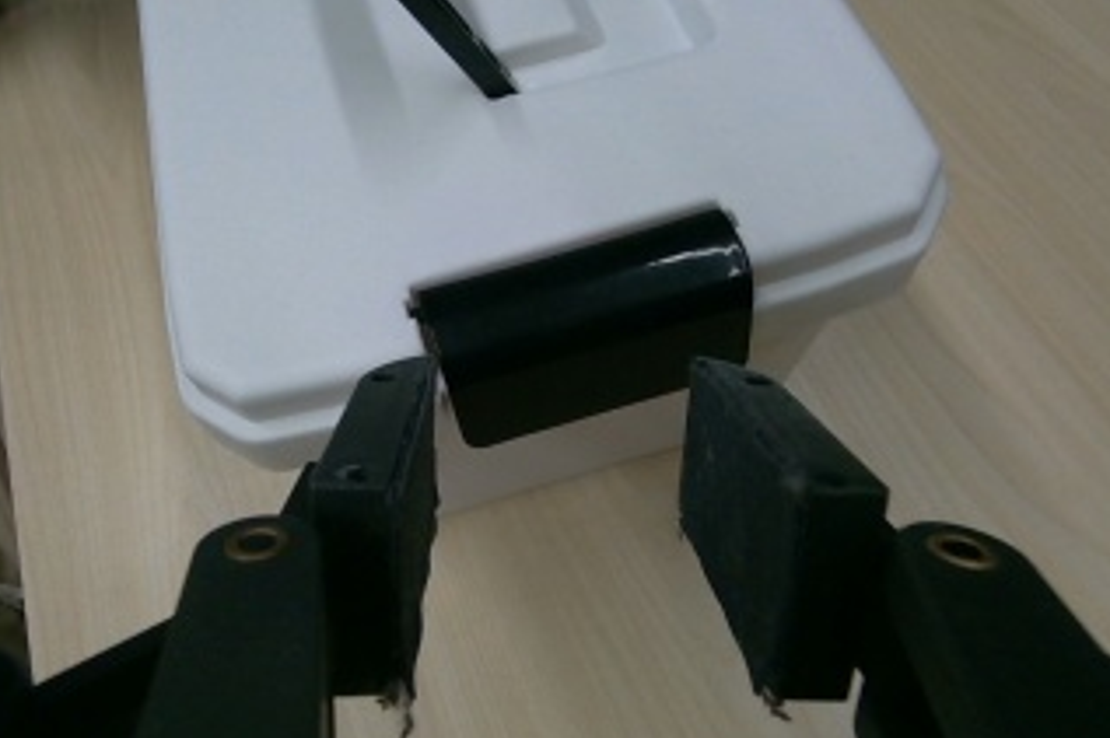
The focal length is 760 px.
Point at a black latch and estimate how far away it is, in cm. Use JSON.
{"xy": [565, 334], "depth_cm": 15.6}
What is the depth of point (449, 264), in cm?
16.2
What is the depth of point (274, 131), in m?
0.180
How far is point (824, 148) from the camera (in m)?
0.167
